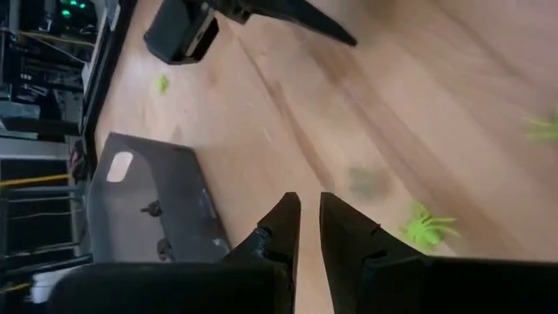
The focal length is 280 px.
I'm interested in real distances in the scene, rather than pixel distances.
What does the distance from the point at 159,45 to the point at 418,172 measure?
0.161m

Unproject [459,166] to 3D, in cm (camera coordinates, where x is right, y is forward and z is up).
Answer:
(8.5, 13.3, -0.3)

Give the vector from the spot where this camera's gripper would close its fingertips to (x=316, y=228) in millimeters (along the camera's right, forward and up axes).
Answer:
(14, 85, -28)

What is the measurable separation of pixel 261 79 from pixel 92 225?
26.7 centimetres

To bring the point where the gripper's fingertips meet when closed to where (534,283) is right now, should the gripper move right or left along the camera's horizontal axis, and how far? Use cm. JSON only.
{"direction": "right", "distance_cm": 2.2}

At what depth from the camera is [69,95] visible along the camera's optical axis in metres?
4.081

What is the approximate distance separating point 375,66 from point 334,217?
121 mm

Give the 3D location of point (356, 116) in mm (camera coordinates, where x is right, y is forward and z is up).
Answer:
(47, 177, 27)

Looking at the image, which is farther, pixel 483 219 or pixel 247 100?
pixel 247 100

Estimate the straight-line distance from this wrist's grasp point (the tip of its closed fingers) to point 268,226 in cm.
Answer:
3.7

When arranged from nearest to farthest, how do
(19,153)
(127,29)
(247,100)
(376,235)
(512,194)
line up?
(376,235), (512,194), (247,100), (127,29), (19,153)

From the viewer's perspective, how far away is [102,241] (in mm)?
328

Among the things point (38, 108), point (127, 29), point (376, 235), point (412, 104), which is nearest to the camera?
point (376, 235)

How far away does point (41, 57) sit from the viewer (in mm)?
3699

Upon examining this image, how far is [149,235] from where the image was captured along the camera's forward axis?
1.184 ft

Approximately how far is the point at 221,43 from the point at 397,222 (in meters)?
0.242

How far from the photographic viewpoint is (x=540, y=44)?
0.114m

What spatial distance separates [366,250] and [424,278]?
0.076ft

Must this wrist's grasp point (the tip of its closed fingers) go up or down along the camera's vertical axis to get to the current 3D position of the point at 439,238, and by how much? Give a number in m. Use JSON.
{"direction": "down", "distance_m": 0.020}

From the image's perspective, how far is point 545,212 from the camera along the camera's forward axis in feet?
0.370

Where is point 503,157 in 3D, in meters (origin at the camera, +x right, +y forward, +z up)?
(0.097, 0.122, 0.001)

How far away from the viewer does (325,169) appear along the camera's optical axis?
191mm

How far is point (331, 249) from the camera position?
0.086 meters

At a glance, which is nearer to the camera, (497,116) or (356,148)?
(497,116)

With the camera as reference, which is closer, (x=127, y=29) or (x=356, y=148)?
(x=356, y=148)

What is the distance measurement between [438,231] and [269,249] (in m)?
0.111

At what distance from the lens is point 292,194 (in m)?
0.103
